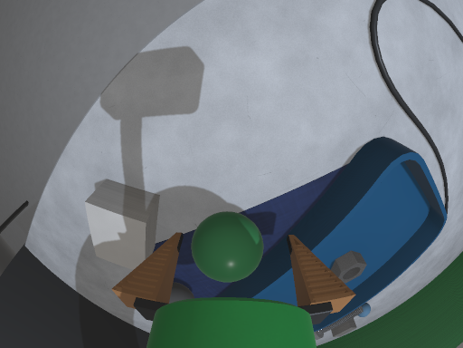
Operator: Ignoring left-right and up-down, how far ahead of the fingers along the tool axis is the tray near x=369, y=233?
(a) 19 cm (b) 11 cm (c) 4 cm (d) 6 cm
Robot: (c)
Operator: on the wrist cam picture how far up or down is the nut near x=348, y=264 from where the fingers aim
(a) down: 8 cm (b) up: 8 cm
Robot: (a)
Operator: what's the forward distance to the nut near x=348, y=264 from the fingertips along the approach axis
Use centimeters.
Robot: 2 cm
Operator: The gripper should point straight at the block near x=122, y=223. How far must it move in each in-plane direction?
(a) right: 8 cm, then up: 1 cm (b) left: 8 cm, then up: 1 cm
Robot: (b)
Operator: distance from fingertips to the bolt near x=320, y=333?
(a) 58 cm (b) 39 cm
Robot: (b)
Operator: Camera frame question: should the TCP go up or down to point at the tray near x=369, y=233?
(a) down (b) up
Robot: (a)
Operator: How deep is the spot at x=251, y=129 relative to the fingertips, in the gripper's pointing direction?
(a) 8 cm (b) 2 cm (c) 4 cm
Robot: (c)
